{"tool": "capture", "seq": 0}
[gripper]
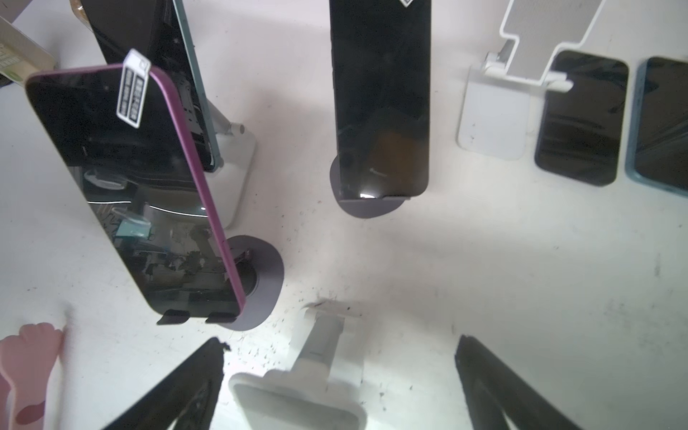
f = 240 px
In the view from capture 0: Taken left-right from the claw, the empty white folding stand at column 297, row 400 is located 1.9 centimetres left.
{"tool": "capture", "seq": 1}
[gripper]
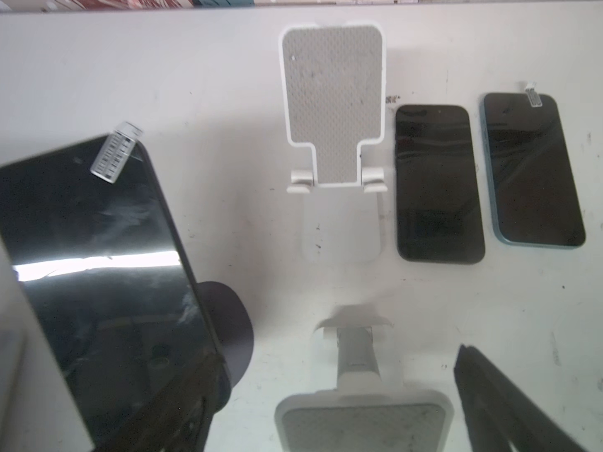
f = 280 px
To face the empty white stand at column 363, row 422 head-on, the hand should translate 1.0 centimetres right and 2.8 centimetres down.
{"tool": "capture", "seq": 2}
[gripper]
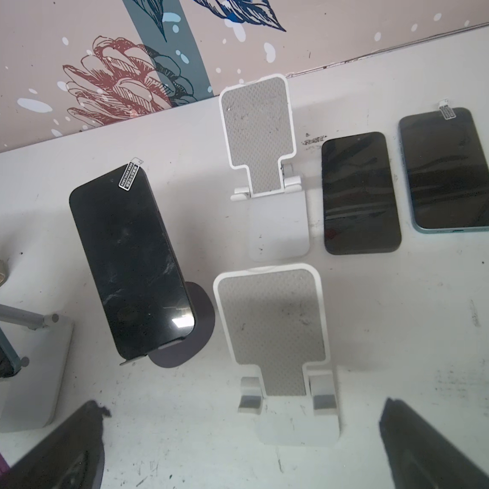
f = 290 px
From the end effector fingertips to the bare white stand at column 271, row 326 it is 8.9 centimetres.
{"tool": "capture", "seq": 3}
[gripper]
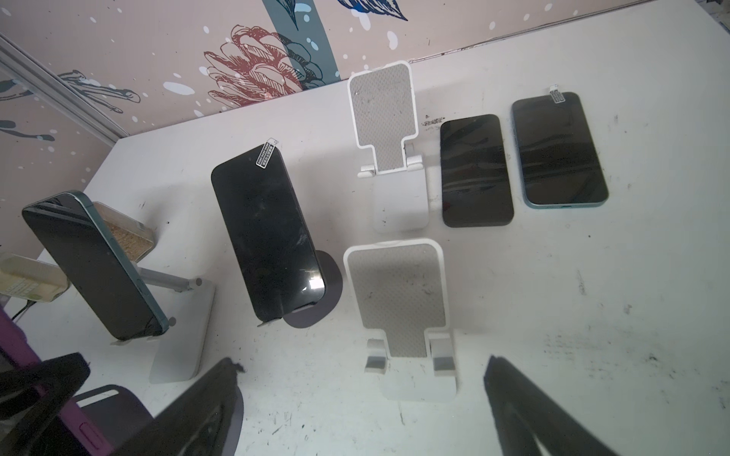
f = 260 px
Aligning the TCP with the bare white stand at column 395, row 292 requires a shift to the right.
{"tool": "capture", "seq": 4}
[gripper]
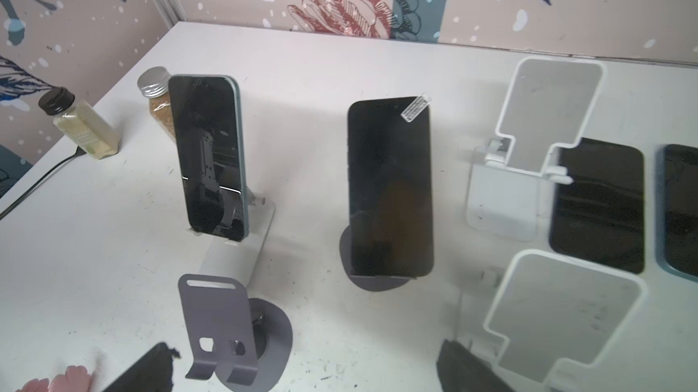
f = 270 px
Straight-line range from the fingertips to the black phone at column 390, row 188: 17.3 centimetres.
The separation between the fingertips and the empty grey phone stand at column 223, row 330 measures 14.5 centimetres.
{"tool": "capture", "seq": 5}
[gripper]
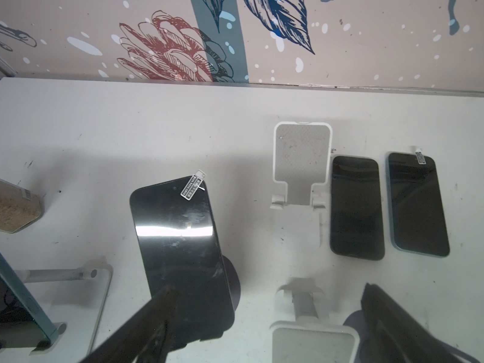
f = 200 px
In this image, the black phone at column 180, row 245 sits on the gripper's left.
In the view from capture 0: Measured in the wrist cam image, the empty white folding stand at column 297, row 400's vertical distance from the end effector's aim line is 3.0 centimetres down.
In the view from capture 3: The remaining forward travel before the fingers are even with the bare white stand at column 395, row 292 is 7.6 centimetres.
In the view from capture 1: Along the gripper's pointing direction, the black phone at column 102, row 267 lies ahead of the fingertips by 4.9 centimetres.
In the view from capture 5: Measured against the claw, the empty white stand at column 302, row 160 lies right.
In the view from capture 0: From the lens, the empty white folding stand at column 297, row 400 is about 10.6 centimetres away.
